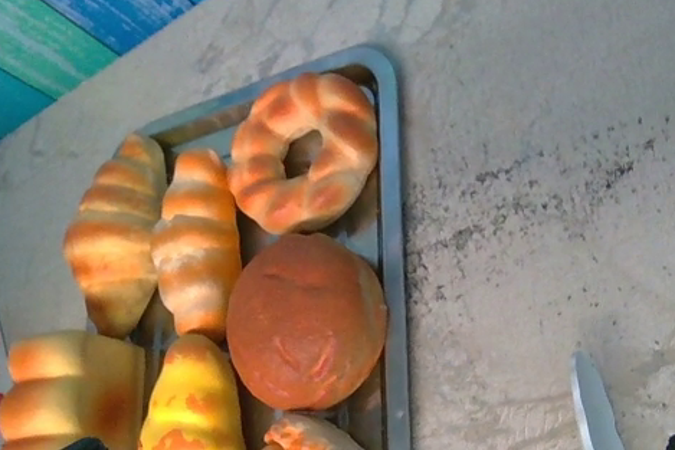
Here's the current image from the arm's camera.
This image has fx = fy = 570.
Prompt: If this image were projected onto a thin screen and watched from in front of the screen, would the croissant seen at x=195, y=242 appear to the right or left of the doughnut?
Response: left

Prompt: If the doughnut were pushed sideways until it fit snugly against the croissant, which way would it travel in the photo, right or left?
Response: left

